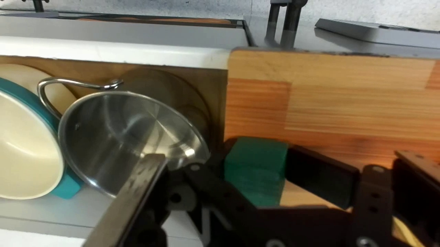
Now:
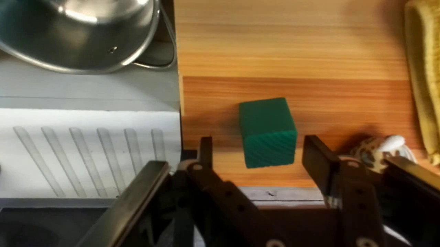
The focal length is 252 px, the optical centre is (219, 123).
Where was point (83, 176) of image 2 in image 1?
out of view
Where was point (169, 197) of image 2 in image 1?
on the gripper
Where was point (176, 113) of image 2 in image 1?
out of view
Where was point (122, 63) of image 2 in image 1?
hidden
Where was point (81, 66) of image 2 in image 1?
hidden
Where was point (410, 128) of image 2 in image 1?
out of view
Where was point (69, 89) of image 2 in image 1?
hidden
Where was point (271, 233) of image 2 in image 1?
on the gripper
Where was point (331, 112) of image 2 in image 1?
out of view
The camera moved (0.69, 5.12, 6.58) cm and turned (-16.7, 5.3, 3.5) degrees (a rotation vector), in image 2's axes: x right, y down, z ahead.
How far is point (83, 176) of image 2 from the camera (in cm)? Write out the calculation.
Match in image 1: out of view, so can't triangulate
Depth ≈ 19.9 cm
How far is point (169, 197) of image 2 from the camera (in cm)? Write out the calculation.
Match in image 1: it moves with the camera, so can't triangulate
Depth ≈ 11.0 cm
